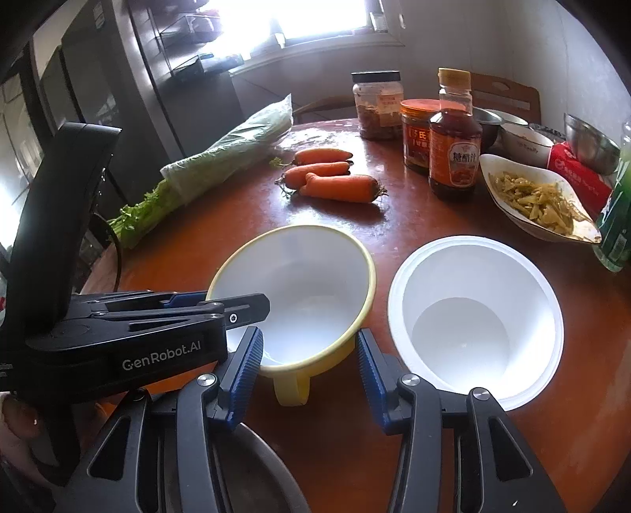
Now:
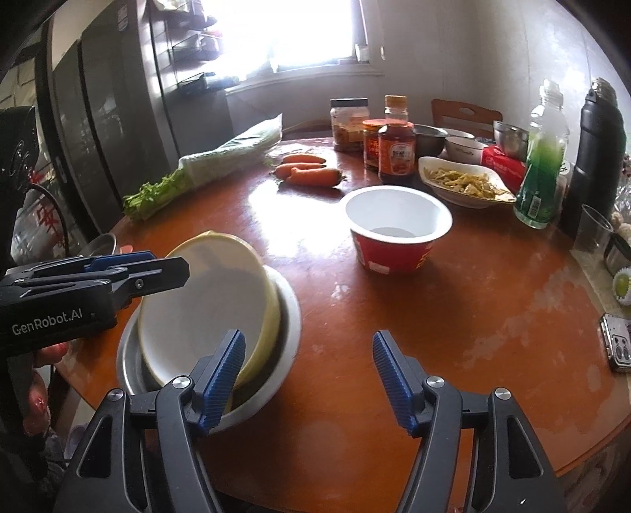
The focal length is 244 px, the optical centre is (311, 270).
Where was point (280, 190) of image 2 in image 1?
[294, 205]
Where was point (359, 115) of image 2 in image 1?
[389, 92]
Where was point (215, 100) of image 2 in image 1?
[219, 83]
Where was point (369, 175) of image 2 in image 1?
[411, 178]
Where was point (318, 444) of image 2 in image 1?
out of view
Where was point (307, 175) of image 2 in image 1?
[330, 185]
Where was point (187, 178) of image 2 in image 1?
[174, 192]
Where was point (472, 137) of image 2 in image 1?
[526, 124]
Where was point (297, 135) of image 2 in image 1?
[312, 115]
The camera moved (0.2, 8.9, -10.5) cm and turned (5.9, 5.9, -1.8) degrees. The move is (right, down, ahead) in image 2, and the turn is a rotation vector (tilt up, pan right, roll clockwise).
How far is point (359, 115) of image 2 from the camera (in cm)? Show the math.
Same point in image 1: (389, 92)
Lens distortion: too large to triangulate
Depth: about 48.2 cm
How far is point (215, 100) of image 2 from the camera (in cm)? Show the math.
Same point in image 1: (219, 83)
Lens distortion: too large to triangulate
Depth: about 102.6 cm
